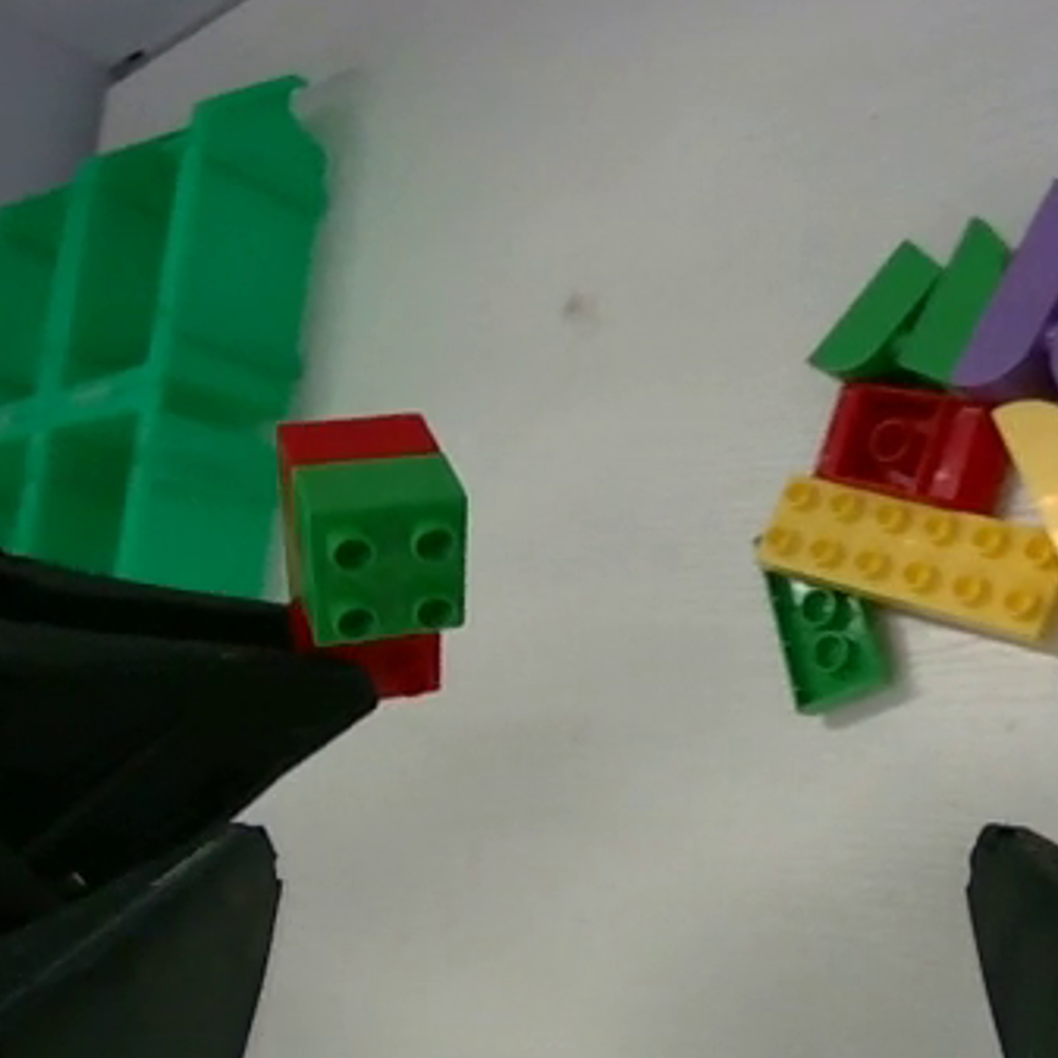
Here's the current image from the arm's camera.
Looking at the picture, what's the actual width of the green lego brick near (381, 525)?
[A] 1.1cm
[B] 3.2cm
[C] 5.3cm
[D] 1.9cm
B
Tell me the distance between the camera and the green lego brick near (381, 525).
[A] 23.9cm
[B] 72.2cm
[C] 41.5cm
A
